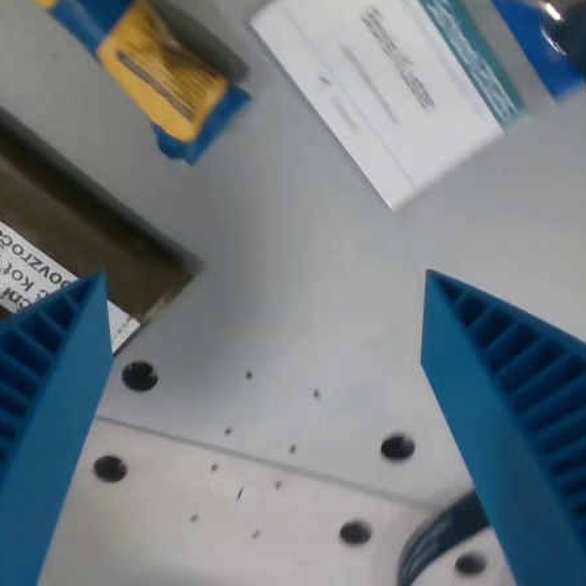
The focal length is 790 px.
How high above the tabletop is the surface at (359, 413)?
Its height is 0.0 inches.
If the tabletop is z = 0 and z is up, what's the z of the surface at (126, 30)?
Its height is 1.3 inches.
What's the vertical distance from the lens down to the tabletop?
It's 13.4 inches up.
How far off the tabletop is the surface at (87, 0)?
Its height is 1.3 inches.
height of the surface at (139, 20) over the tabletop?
It's 1.1 inches up.
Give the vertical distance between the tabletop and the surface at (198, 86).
It's 1.0 inches up.
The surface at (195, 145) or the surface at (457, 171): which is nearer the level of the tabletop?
The surface at (457, 171) is lower.
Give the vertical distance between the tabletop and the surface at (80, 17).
It's 1.3 inches up.
